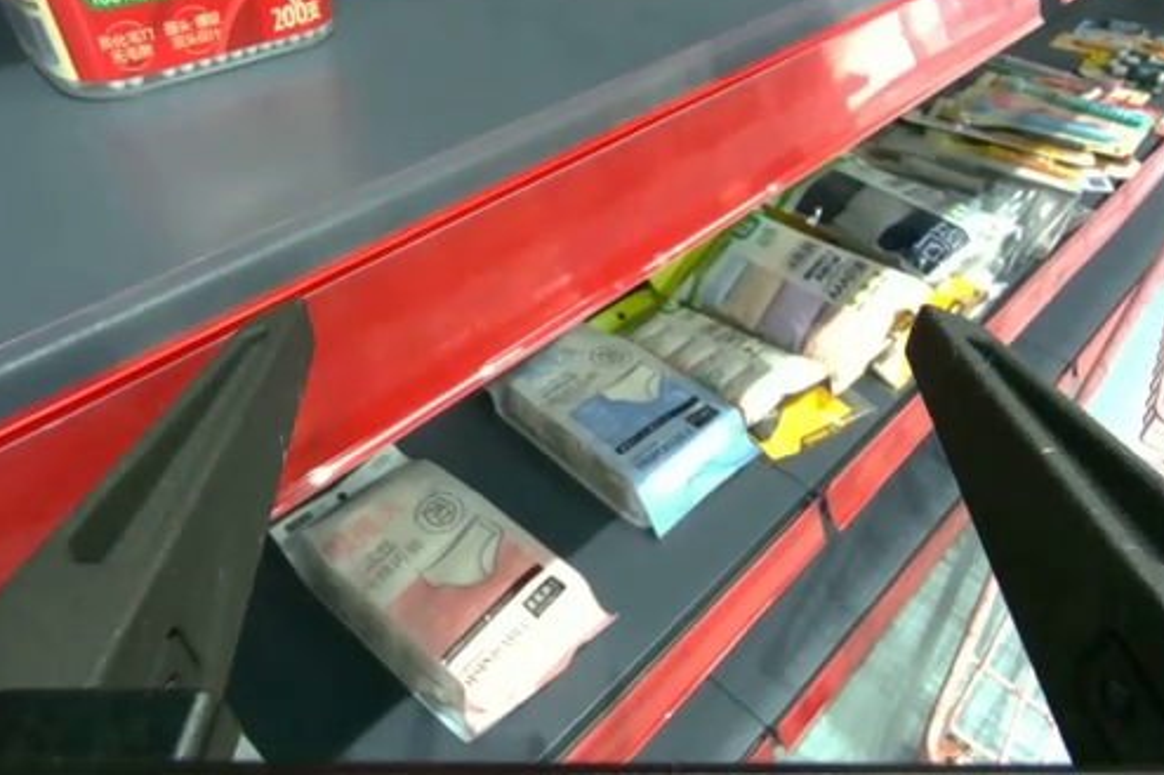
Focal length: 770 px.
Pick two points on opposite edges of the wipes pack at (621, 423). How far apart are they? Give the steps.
Physical size: about 12.4 cm
Opposite edges: (577, 476), (668, 368)
Apparent size = sqrt((668 - 577)^2 + (476 - 368)^2) = 141 px
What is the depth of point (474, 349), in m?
0.185
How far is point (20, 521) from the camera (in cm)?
13.5
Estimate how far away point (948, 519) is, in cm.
105.3
